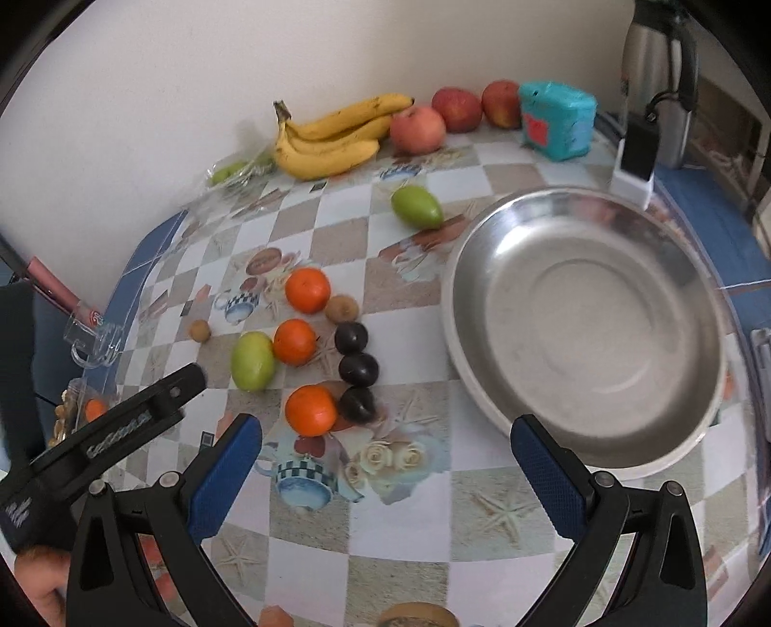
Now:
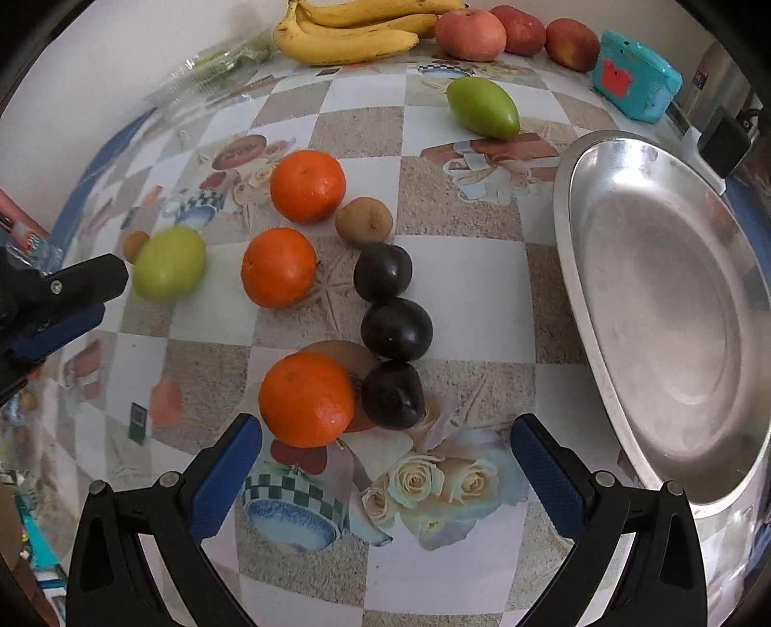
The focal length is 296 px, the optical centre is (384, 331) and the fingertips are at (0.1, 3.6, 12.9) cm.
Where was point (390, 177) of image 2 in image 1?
[359, 276]
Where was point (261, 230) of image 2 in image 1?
[283, 319]
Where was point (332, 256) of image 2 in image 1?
[326, 332]
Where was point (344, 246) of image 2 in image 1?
[332, 325]
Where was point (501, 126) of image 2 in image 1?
[428, 221]
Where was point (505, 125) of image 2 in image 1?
[431, 220]
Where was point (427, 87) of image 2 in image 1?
[385, 193]
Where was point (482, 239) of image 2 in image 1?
[413, 308]
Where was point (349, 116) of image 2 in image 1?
[334, 230]
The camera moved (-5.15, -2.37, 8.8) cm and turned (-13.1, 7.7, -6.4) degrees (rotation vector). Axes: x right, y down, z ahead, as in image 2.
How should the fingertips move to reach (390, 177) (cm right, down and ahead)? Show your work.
Same point in image 1: (359, 276)
Lens distortion: large, but it mostly cancels out here
Without the rotation = (359, 276) rotated by (13.1, -7.7, 6.4) degrees = (326, 194)
Shift in x = 326 − 390 = -64 px
Pixels from centre = 326 − 384 = -58 px
Depth = (focal length × move right − pixels from centre × move ahead) ÷ shift = (296 × (-5.15) − (-58) × 8.8) ÷ (-64) = (-1524.4 − (-510.4)) ÷ (-64) = -1014 ÷ (-64) = 15.8 cm
Right of the camera ≈ 0.4 cm
Down from the camera ≈ -9.1 cm
Offset = (right, down, depth) − fingertips = (0.4, -9.1, 15.8) − (0.1, 3.6, 12.9) = (0.3, -12.7, 2.9) cm
Between the fingers? no
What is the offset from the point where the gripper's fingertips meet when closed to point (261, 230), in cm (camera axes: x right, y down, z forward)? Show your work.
Same point in image 1: (283, 319)
Lens distortion: too large to triangulate
Estimated depth ≈ 15.8 cm
Right of the camera ≈ -7.3 cm
Down from the camera ≈ -6.0 cm
Offset = (right, down, depth) − fingertips = (-7.3, -6.0, 15.8) − (0.1, 3.6, 12.9) = (-7.4, -9.6, 2.9) cm
Between the fingers? no
